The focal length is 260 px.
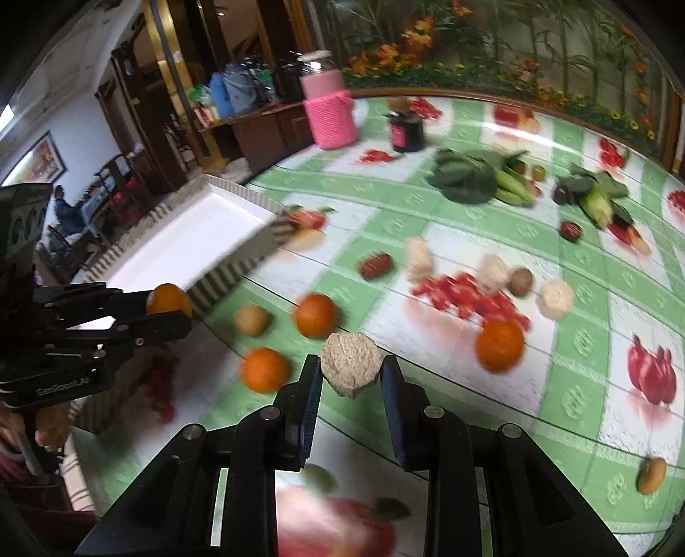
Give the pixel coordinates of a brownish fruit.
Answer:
[652,474]

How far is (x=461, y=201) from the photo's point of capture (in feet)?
0.847

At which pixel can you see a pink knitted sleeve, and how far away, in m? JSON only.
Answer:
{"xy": [329, 113], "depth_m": 0.363}

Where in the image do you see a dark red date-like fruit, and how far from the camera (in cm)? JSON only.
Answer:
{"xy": [376, 266], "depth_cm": 20.4}

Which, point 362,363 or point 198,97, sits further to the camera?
point 198,97

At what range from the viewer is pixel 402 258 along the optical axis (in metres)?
0.223

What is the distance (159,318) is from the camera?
12.7cm

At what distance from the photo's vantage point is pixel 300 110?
1.150m

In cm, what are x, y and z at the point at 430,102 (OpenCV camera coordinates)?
(15.8, -37.6, 39.7)

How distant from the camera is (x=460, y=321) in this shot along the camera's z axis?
0.175 meters

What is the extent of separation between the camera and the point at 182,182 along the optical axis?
3012 mm

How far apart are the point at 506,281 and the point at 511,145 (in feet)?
1.128

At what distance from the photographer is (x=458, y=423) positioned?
0.216 feet

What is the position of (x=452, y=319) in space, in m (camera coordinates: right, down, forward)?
(0.073, 0.017, 0.177)

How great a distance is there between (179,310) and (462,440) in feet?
0.533

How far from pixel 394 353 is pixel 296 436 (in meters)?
0.113

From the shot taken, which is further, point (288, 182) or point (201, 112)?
point (201, 112)

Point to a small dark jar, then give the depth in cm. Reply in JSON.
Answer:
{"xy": [405, 129], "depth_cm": 33.3}

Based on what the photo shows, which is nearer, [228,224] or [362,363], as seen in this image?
[362,363]

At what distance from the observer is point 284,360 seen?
164 mm
